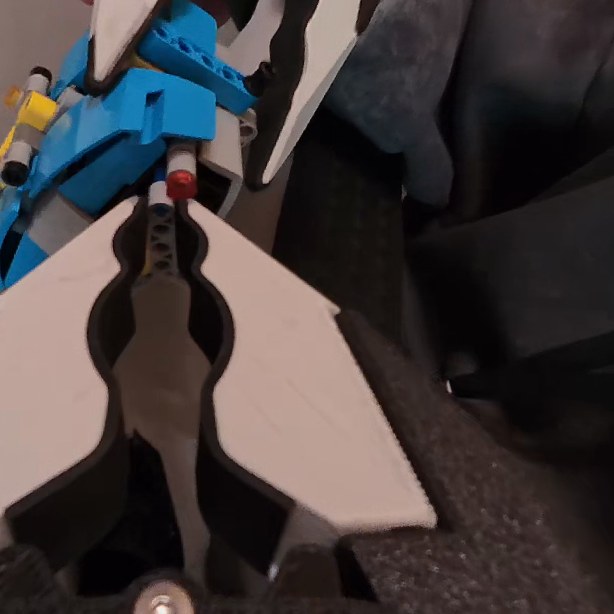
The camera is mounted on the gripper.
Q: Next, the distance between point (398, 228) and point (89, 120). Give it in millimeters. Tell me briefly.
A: The real-world distance between point (398, 228) and point (89, 120) is approximately 316 millimeters.
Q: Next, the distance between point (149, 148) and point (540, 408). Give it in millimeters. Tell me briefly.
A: The real-world distance between point (149, 148) and point (540, 408) is approximately 288 millimeters.
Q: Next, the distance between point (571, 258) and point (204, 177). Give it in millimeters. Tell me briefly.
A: The real-world distance between point (571, 258) and point (204, 177) is approximately 263 millimeters.
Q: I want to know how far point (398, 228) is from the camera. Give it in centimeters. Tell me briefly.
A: Point (398, 228) is at a depth of 43 centimeters.
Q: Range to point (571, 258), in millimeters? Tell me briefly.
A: From the viewpoint of this photo, point (571, 258) is 356 millimeters away.
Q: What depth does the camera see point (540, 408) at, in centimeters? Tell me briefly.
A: The estimated depth of point (540, 408) from the camera is 36 centimeters.
